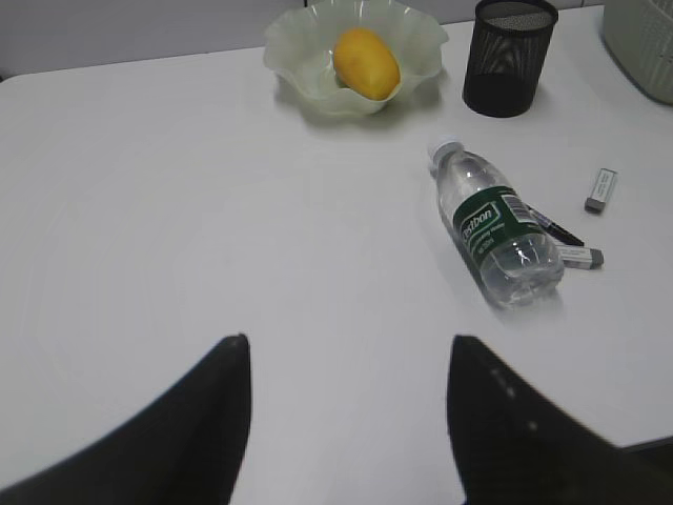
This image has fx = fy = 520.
Give me the depth of the spot at <171, 288>. I need it in inches. Use a full sentence. -> From where the picture was taken, the spot at <171, 288> is about 16.9 inches away.
how far apart the spot at <171, 288> and the spot at <45, 488>
I need it in inches. Use a full sentence. -> A string stretched from the spot at <171, 288> to the spot at <45, 488> would measure 15.0 inches.
I want to know how far the spot at <349, 354> is from the spot at <365, 188>. I need it in inches. Use a full sentence. -> Taking depth into account, the spot at <349, 354> and the spot at <365, 188> are 7.0 inches apart.
Camera distance of the spot at <45, 488>? I need it in inches. Use a full sentence. -> The spot at <45, 488> has a depth from the camera of 2.5 inches.
